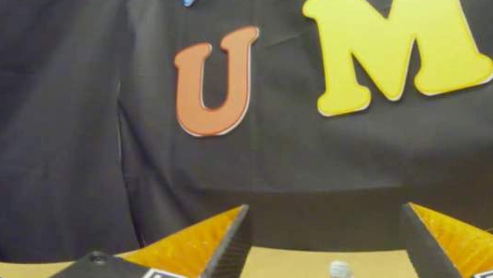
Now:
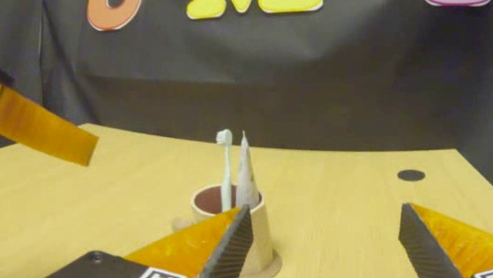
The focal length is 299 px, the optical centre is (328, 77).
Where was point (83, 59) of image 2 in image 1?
[179, 167]
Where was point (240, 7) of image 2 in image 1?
[392, 94]
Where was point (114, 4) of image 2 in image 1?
[212, 104]
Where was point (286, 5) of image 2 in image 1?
[452, 82]
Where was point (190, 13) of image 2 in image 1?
[324, 109]
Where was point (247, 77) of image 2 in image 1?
[422, 176]
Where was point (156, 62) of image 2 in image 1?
[287, 169]
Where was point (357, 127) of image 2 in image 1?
out of view
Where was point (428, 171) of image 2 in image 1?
out of view
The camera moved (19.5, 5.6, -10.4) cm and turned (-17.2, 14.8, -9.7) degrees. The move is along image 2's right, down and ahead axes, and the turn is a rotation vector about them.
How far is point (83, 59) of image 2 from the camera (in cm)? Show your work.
Same point in image 1: (179, 167)
Lens distortion: too large to triangulate
Depth ≈ 76.8 cm
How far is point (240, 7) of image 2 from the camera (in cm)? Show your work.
Same point in image 1: (392, 94)
Lens distortion: too large to triangulate
Depth ≈ 66.3 cm
